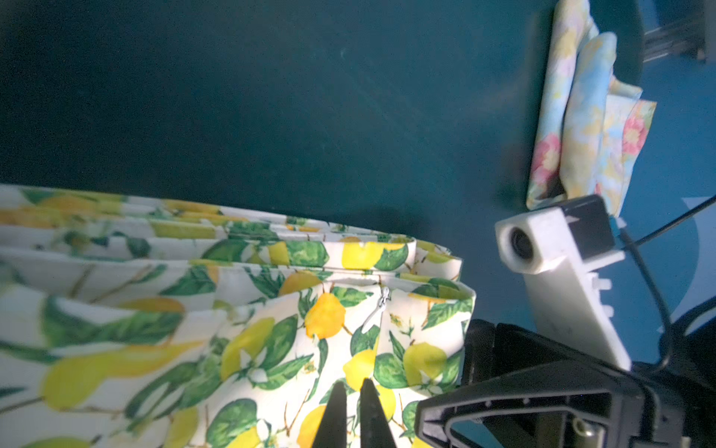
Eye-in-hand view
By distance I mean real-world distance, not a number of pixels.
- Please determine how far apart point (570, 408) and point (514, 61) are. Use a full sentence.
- From point (570, 408) to point (514, 61) it is 23.2 centimeters.
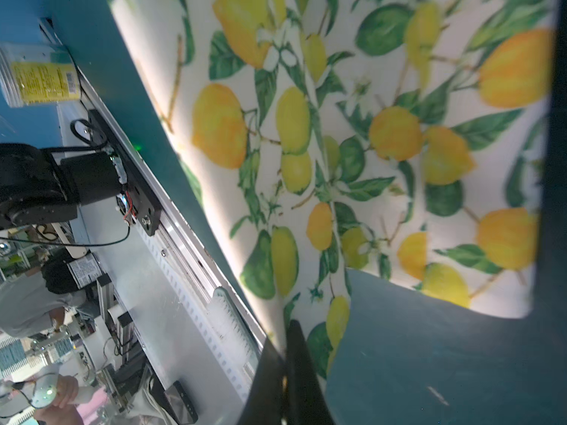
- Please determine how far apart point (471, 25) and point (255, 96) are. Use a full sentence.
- From point (471, 25) to point (255, 96) it is 7.7 centimeters.
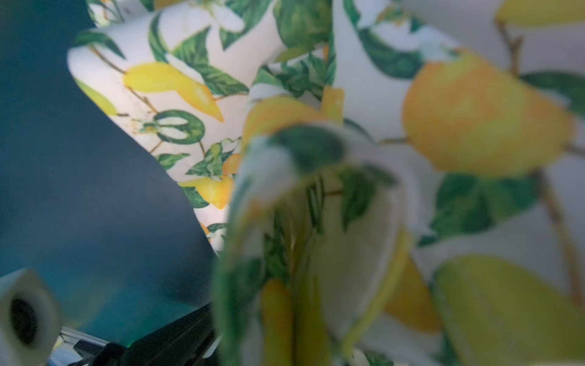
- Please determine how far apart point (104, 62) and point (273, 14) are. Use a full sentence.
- From point (104, 62) to point (273, 14) it is 6.2 centimeters.
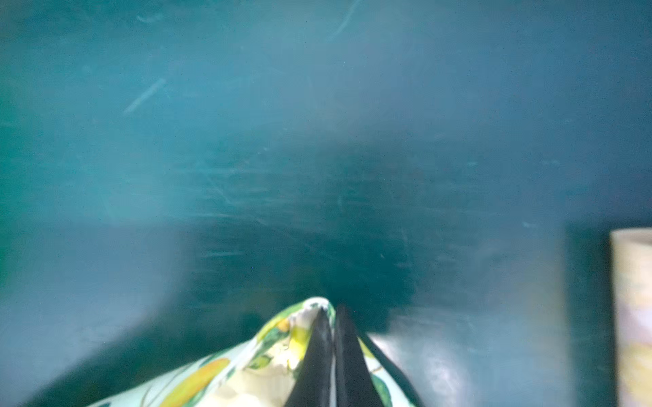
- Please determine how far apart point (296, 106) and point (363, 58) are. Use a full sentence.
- From point (296, 106) to point (363, 58) it is 3.2 centimeters.
